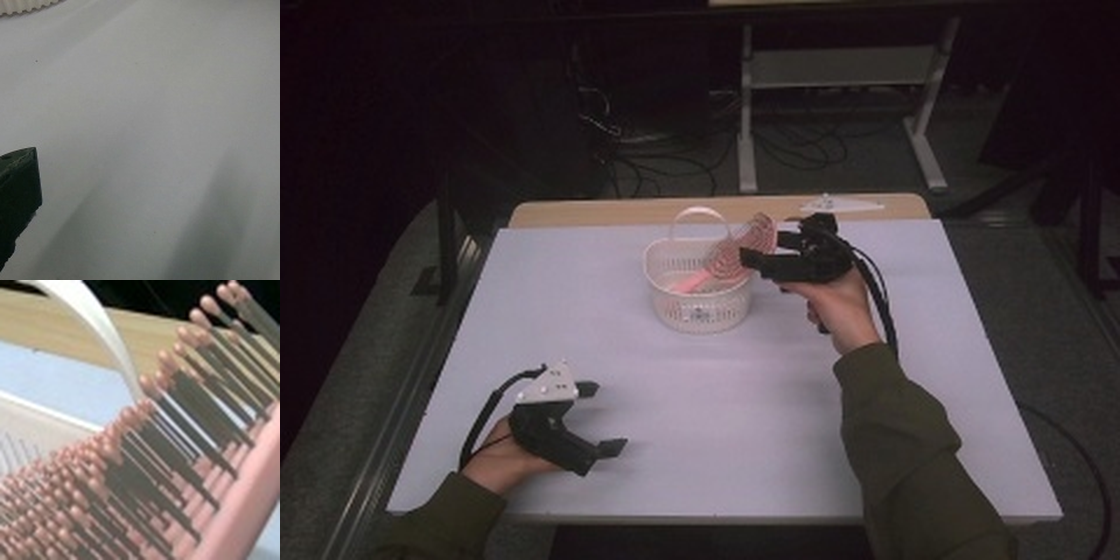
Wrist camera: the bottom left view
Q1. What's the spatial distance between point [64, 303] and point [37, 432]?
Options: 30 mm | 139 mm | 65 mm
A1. 65 mm

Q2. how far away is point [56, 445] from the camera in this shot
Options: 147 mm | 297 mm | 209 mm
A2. 209 mm

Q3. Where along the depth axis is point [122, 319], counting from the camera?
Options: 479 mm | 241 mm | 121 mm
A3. 479 mm

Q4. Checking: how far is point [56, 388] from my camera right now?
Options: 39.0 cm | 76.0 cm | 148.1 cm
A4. 39.0 cm

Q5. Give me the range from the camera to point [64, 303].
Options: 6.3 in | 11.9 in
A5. 6.3 in

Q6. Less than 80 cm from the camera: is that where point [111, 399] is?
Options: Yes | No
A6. Yes

